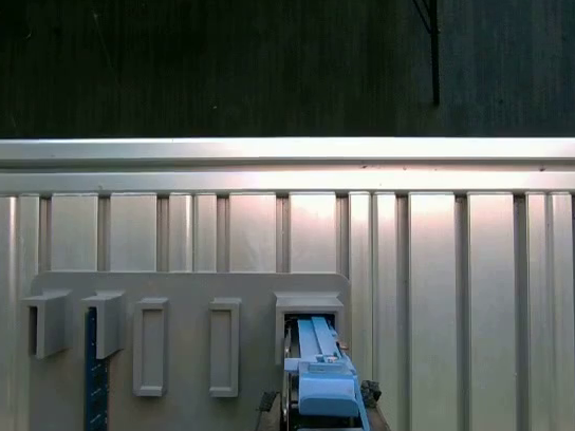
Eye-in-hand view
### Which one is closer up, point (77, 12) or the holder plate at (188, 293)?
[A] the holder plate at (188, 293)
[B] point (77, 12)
[A]

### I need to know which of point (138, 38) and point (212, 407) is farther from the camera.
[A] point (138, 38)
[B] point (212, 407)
[A]

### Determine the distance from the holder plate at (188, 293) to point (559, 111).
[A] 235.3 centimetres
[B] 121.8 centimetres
[B]

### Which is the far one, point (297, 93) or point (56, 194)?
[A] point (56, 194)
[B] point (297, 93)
[B]

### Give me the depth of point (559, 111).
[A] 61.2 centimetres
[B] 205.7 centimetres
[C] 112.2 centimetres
[C]

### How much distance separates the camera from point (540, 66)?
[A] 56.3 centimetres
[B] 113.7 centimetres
[B]

